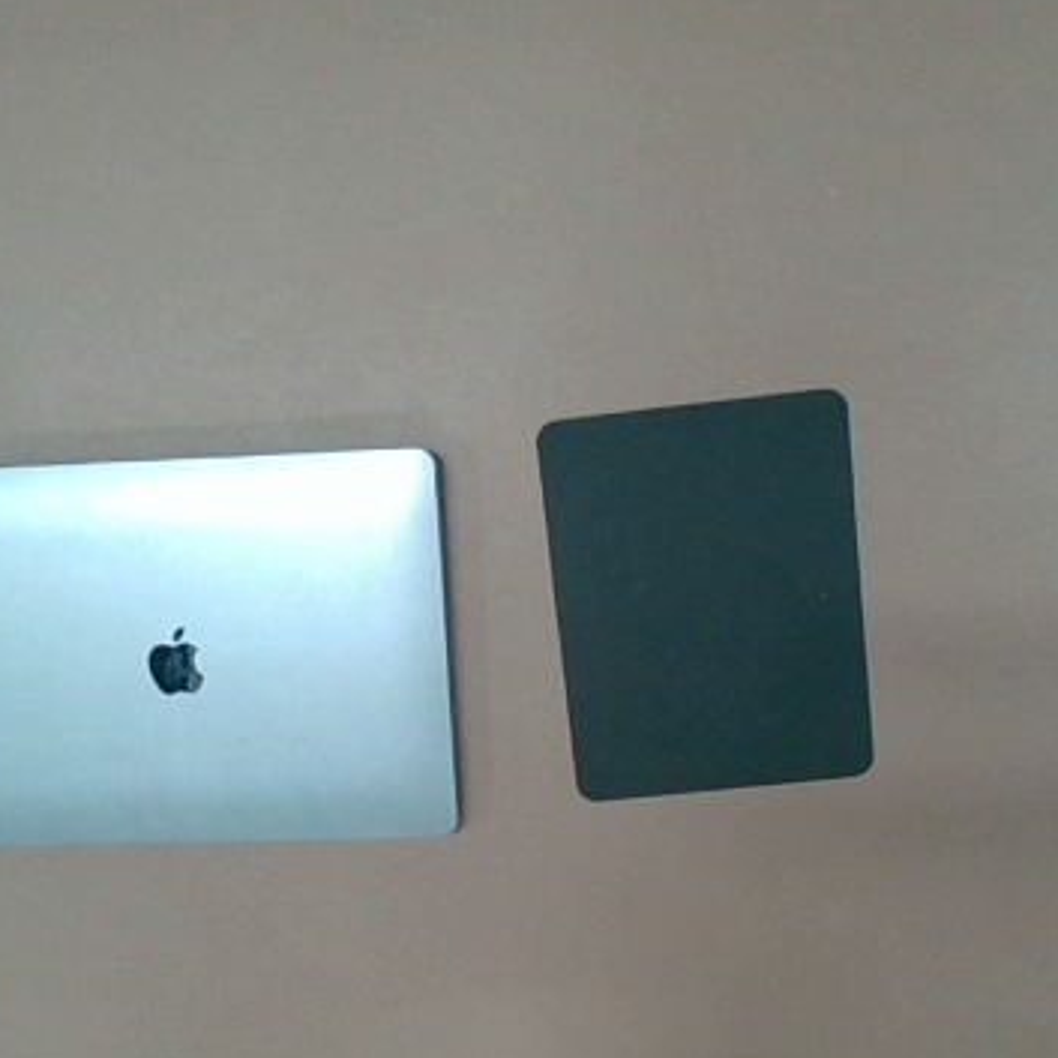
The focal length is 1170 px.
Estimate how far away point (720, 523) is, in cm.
62.2
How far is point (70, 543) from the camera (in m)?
0.63
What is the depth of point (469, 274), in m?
0.61
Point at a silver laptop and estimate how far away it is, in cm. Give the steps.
Position in the image: (166, 651)
Endpoints: (162, 462), (180, 840)
Apparent span = sqrt((180 - 162)^2 + (840 - 462)^2) = 378 px
True span ≈ 21.0 cm
Depth = focal length * true span / apparent span = 1170 * 21.0 / 378 = 65.0 cm
